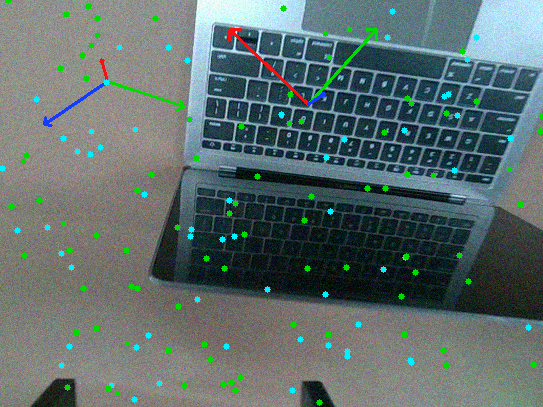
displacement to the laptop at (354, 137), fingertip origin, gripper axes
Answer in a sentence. My fingers reach the laptop at (354, 137) once I move 13.4 centimeters right, 13.2 centimeters up and 20.9 centimeters forward.
